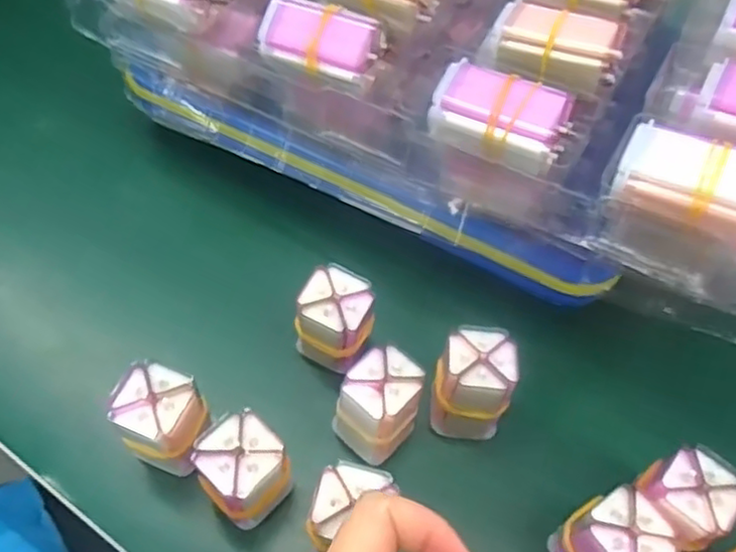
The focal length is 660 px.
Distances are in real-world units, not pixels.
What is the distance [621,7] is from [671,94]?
5.1 cm

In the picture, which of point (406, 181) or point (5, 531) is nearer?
point (406, 181)

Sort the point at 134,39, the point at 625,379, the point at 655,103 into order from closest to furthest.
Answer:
the point at 655,103 < the point at 134,39 < the point at 625,379

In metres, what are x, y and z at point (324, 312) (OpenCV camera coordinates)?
(-0.022, 0.018, 0.328)

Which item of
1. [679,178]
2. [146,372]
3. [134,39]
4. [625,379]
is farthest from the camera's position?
[625,379]

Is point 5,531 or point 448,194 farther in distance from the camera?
point 5,531

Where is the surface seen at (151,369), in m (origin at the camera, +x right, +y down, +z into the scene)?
(-0.100, 0.043, 0.307)

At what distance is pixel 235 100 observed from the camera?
1.276ft

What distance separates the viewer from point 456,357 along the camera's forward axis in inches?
12.33

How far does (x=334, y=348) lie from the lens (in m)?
0.343

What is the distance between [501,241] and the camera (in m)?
0.364

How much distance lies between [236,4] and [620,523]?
0.319 meters

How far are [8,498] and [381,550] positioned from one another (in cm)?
44.2

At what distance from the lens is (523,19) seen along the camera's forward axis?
0.320 metres

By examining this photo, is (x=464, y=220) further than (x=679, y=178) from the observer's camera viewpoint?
Yes

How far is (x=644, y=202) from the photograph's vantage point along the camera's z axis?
0.896ft

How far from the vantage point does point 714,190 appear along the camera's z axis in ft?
0.850

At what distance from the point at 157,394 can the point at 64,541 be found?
0.937 feet

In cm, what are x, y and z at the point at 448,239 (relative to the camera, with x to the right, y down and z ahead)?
(4.5, -2.1, 37.2)

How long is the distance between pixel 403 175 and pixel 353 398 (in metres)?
0.130

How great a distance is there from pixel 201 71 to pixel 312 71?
0.328ft

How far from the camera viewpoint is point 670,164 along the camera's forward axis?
0.265m

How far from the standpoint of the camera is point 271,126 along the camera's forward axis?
1.255 feet
